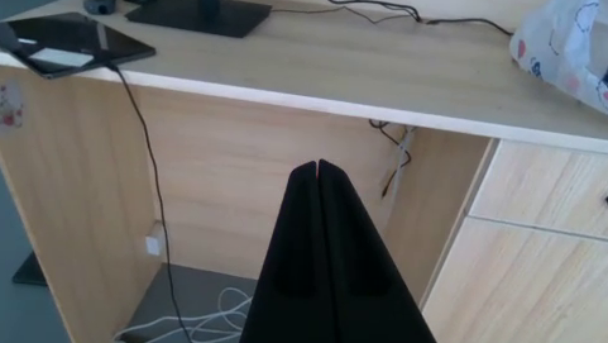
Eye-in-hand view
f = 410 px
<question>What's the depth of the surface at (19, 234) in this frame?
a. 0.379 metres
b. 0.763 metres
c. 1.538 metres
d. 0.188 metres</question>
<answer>c</answer>
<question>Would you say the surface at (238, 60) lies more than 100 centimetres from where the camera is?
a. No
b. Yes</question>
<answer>a</answer>
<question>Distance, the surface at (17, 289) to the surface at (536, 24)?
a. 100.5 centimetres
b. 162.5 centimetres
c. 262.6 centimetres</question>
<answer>b</answer>
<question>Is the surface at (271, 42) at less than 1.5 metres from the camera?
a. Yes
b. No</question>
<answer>a</answer>
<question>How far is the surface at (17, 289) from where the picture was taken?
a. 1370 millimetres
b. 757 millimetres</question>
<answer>a</answer>
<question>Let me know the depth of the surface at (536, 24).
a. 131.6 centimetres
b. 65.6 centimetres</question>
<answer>b</answer>
